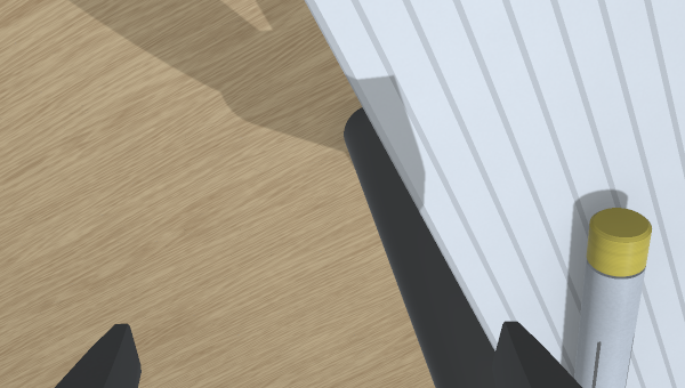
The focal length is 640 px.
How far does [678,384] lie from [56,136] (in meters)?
0.821

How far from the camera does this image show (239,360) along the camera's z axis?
44.94 inches

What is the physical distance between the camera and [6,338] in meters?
1.030

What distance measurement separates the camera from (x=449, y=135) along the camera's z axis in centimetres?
16.5

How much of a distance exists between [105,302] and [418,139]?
3.180 feet

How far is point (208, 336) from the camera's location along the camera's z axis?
1.099 meters

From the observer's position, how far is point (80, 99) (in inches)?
33.10

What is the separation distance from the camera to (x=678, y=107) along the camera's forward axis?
0.173m

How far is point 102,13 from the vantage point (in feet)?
2.583

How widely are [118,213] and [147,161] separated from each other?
3.99 inches

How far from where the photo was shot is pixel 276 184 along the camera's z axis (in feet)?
3.153

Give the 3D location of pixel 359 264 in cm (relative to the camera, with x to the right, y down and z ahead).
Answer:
(2.7, 11.7, 107.0)

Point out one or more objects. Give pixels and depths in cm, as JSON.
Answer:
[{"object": "marker", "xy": [611, 304], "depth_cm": 18.7}]

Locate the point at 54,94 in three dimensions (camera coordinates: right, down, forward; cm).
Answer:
(-37.9, -13.1, 83.1)
